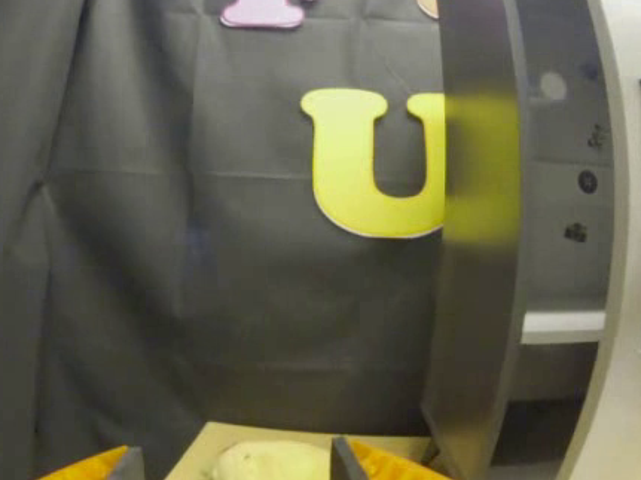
**Question:** Measure the straight-line distance from the cabinet located at (479,177) to the point at (561,413). (in centimetres) Tell me briefly.
**Answer:** Somewhere around 45.8 cm.

**Question:** dist the point at (601,106) to the point at (411,60)? (in centimetres) Tell me briefly.
**Answer:** They're about 41.0 cm apart.

**Question:** Quick sanity check: the cabinet located at (479,177) more than 25 cm out from the camera?
**Answer:** Yes

